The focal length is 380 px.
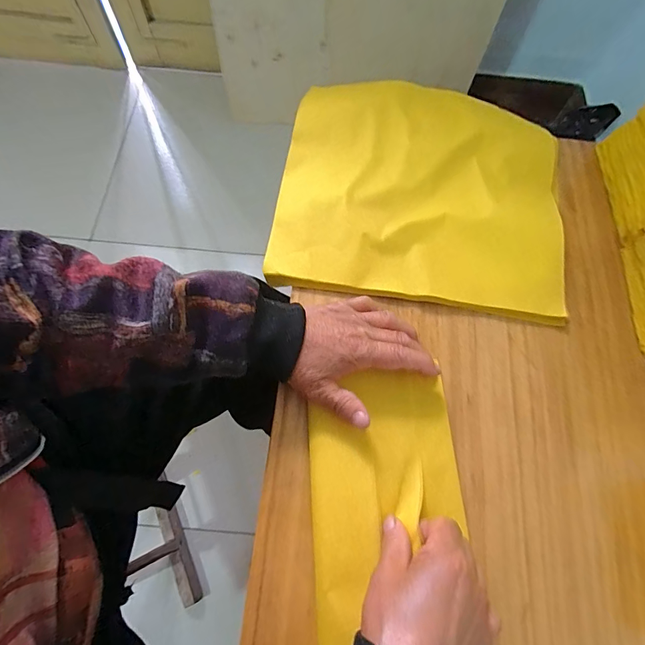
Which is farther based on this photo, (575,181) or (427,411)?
(575,181)

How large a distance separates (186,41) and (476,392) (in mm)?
1131

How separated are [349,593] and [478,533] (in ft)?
0.366

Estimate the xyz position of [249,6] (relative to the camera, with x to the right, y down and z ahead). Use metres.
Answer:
(-0.160, -0.692, 0.859)

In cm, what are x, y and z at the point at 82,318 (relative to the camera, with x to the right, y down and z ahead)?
(-16.5, -0.3, 26.3)

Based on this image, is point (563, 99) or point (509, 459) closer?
point (509, 459)

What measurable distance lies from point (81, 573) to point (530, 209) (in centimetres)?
51.9

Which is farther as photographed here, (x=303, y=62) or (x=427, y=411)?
(x=303, y=62)

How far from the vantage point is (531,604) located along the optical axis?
0.291 meters

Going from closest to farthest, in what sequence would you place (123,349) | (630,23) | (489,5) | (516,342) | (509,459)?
1. (123,349)
2. (509,459)
3. (516,342)
4. (489,5)
5. (630,23)

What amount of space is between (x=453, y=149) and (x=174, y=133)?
0.903 m

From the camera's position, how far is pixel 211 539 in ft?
2.275

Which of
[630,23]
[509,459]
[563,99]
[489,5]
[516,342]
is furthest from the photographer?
[563,99]

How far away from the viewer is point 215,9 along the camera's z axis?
854mm

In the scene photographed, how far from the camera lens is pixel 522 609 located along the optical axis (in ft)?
0.948

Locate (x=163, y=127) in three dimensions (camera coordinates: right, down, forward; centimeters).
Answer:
(-41.9, -51.4, 102.2)

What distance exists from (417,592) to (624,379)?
0.944 feet

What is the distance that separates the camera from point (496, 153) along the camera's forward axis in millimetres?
442

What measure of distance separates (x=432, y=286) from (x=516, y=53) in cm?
91.4

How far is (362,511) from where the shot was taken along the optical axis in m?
0.299

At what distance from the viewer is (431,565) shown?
237mm

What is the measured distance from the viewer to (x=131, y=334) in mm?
272

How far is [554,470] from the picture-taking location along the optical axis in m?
0.332
